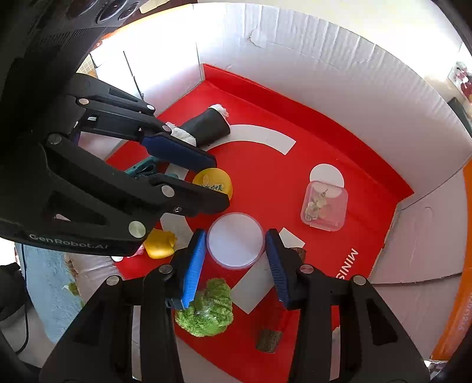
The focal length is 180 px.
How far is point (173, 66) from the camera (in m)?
0.162
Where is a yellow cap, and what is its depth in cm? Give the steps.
Pixel: (214, 178)
Edge pixels: (198, 172), (232, 187)
Size in pixels = sqrt((232 - 198)^2 + (187 - 172)^2) = 37 px
Actual size: about 2.8 cm
Distance from the camera = focal length * actual size / size in pixels = 180 * 2.8 / 37 = 13.6 cm
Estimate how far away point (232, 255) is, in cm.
11.0
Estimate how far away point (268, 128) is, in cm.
16.4
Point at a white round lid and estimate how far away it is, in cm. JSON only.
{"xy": [235, 241], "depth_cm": 11.5}
